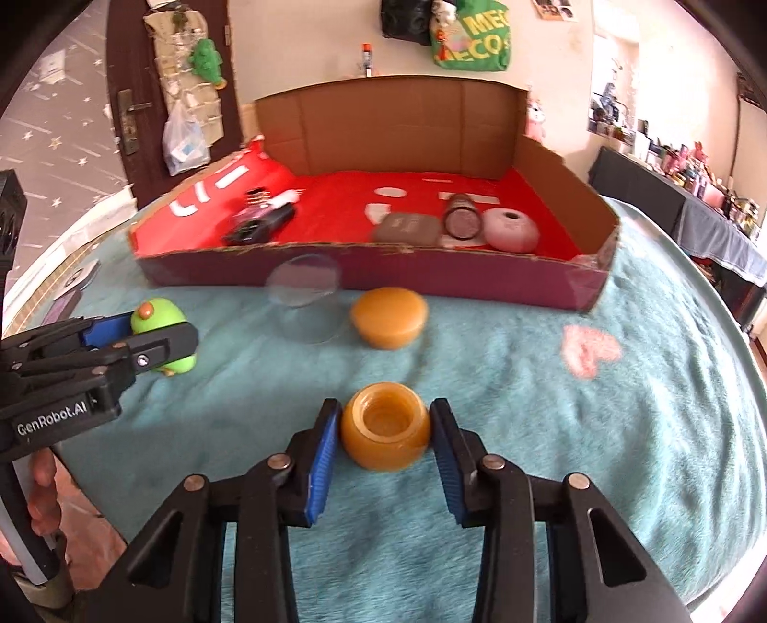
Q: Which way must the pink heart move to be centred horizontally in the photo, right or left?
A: left
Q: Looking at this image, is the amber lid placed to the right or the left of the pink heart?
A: left
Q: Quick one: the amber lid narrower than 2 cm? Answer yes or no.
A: No.
